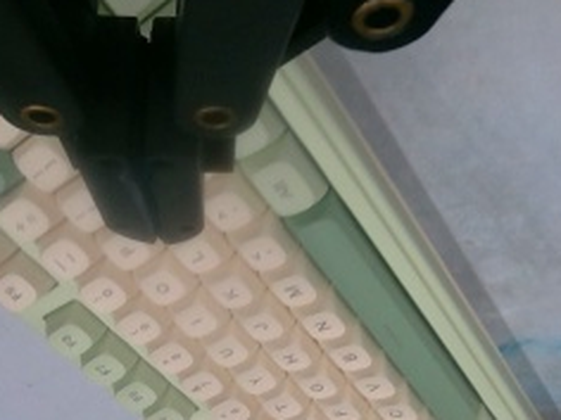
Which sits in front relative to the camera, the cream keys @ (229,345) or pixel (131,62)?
It's pixel (131,62).
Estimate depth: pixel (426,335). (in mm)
191 millimeters or so.
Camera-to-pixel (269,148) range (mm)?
It's roughly 147 millimeters from the lens.
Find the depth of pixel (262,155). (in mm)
It's about 147 millimeters away.
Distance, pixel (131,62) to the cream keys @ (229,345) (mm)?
I'd say 134 millimeters.
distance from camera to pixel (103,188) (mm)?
I'd estimate 84 millimeters.
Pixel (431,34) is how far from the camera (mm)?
Close to 153 millimeters.
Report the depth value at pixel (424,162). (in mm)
Approximately 177 millimeters.
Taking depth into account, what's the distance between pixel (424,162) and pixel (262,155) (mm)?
Best guess: 59 millimeters.
